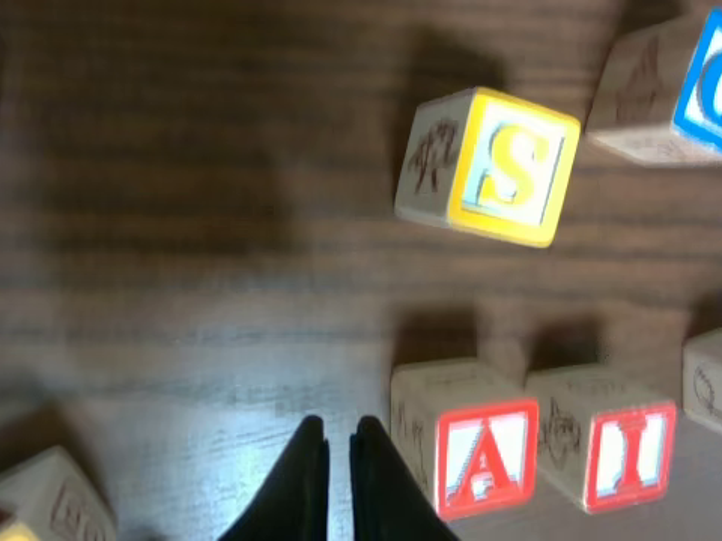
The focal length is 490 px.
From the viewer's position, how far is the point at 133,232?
11.7 cm

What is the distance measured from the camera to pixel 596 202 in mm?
160

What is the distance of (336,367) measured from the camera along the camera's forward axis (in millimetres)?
141

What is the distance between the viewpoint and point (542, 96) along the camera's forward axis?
14.6 cm

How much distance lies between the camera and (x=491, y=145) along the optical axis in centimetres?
11.1

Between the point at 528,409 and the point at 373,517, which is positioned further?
the point at 528,409

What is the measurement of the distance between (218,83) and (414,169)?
0.053m

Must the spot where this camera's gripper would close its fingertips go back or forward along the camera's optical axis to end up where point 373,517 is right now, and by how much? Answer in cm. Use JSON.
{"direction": "back", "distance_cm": 3.3}

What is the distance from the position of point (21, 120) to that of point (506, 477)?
5.75 inches

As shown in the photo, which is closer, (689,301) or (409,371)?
(409,371)

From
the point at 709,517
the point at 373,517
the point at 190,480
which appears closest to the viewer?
the point at 373,517

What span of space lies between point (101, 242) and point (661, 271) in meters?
0.176

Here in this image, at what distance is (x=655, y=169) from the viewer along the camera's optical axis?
16.5 centimetres

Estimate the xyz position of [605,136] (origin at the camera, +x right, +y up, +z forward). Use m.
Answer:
(0.072, 0.040, 0.147)

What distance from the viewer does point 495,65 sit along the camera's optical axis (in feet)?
0.459

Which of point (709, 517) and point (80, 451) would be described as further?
point (709, 517)

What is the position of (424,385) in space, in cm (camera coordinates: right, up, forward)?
(1.7, -3.2, 13.6)

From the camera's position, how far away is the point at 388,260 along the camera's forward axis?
0.140 meters

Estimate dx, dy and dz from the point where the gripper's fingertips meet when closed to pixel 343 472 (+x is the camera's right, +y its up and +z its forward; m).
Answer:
(0.001, -0.027, 0.053)

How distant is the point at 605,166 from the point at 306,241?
0.325ft

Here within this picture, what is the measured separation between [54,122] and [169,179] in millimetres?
28

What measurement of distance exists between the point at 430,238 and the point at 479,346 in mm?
39

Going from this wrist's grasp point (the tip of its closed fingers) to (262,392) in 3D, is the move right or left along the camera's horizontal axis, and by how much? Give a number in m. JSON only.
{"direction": "left", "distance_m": 0.022}

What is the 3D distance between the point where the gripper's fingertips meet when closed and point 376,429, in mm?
12

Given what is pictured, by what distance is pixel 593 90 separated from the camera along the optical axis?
15.2 cm

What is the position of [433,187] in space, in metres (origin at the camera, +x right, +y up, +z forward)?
(0.017, 0.020, 0.116)

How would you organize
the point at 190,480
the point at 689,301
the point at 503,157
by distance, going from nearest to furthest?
the point at 503,157
the point at 190,480
the point at 689,301
